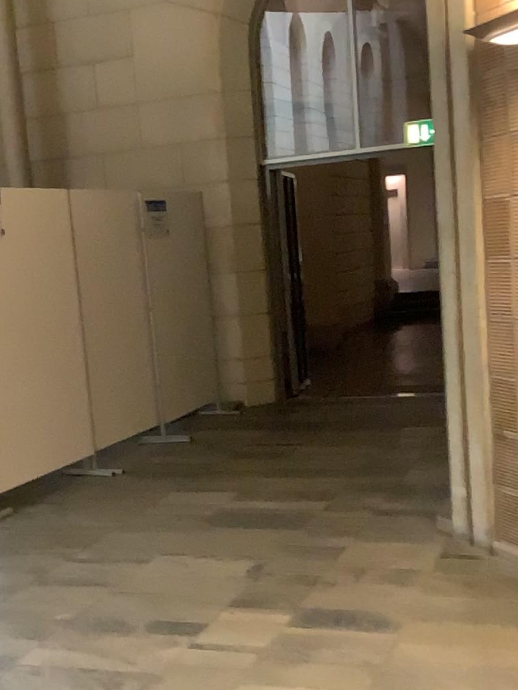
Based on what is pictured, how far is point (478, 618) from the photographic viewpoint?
4.05 meters

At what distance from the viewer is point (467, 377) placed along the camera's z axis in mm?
4829

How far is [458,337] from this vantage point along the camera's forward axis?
16.2ft

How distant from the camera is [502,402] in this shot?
15.6 feet

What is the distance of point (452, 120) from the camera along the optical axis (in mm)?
4755

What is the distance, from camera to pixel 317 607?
13.9ft

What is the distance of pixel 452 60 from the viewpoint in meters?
4.69
